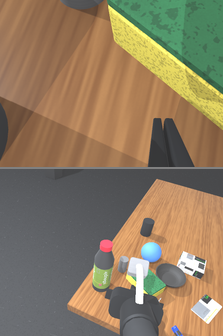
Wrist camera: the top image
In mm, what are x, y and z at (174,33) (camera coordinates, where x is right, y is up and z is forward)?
(21, 17, 106)

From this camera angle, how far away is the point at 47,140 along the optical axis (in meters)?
0.13

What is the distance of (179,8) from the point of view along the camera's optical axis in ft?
0.36

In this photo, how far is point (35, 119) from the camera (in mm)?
134

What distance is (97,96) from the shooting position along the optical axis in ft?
0.45

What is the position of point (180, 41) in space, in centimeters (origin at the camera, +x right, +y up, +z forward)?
(2.3, 1.4, 10.5)

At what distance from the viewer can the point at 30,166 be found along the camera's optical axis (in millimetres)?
127

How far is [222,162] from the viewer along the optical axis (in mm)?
119

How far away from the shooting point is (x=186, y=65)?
4.18 inches

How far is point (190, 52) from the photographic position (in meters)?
0.10

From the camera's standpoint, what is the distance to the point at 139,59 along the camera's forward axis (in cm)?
13.6

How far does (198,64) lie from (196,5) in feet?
0.08

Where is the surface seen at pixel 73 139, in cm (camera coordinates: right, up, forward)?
(-1.5, -2.3, 12.9)
